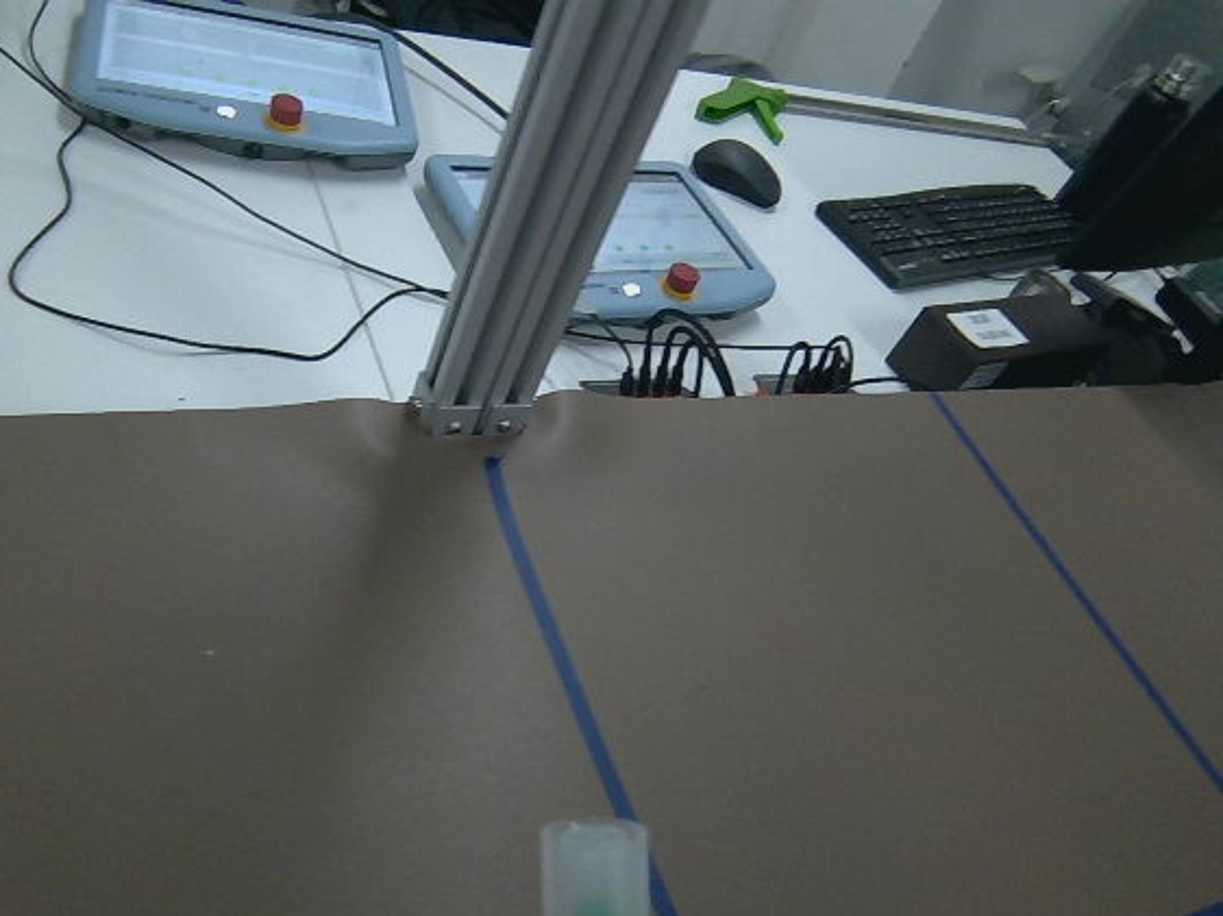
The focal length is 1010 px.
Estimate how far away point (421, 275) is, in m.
0.87
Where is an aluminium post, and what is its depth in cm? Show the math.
Position in the image: (549, 220)
Endpoints: (488, 179), (606, 232)
Size in pixels = √((606 - 488)² + (232 - 179)²) = 129 px
Actual size ≈ 6.7 cm
Depth = focal length × actual size / size in pixels = 1010 × 6.7 / 129 = 52.5 cm
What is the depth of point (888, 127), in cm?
140.1
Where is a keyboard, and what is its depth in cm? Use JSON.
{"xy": [954, 229], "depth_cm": 121.1}
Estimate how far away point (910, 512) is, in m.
0.69
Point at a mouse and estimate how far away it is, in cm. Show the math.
Position in the image: (736, 170)
Endpoints: (697, 152), (781, 189)
Size in pixels = √((781 - 697)² + (189 - 152)²) = 92 px
Actual size ≈ 10.4 cm
Depth = focal length × actual size / size in pixels = 1010 × 10.4 / 92 = 114.2 cm
